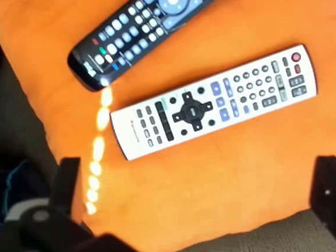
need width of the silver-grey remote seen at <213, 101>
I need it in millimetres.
Close to 50 millimetres.
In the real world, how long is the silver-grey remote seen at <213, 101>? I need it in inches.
Maybe 7.6 inches.
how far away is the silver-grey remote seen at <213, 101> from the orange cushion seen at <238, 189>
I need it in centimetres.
Approximately 9.6 centimetres.
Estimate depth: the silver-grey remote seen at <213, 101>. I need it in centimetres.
Roughly 40.0 centimetres.
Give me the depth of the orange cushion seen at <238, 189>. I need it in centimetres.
Approximately 42.7 centimetres.
